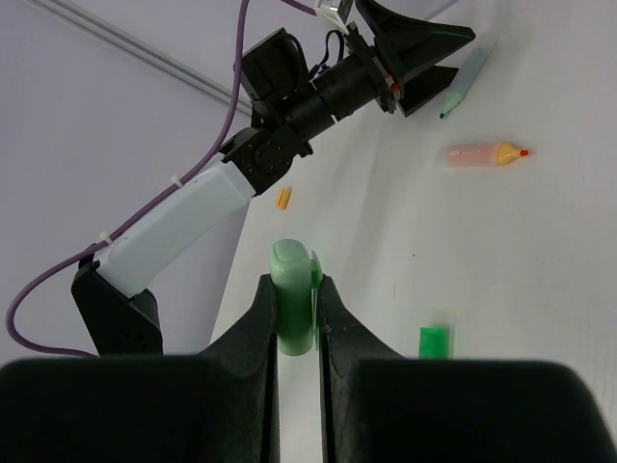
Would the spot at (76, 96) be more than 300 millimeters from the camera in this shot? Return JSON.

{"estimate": true}

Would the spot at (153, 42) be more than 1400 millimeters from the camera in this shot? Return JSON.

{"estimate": false}

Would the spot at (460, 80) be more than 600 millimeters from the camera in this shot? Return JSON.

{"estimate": false}

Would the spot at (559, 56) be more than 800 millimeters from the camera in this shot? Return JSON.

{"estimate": false}

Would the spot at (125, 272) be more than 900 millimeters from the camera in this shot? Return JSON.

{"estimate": false}

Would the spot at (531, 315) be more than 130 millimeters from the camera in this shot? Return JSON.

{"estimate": true}

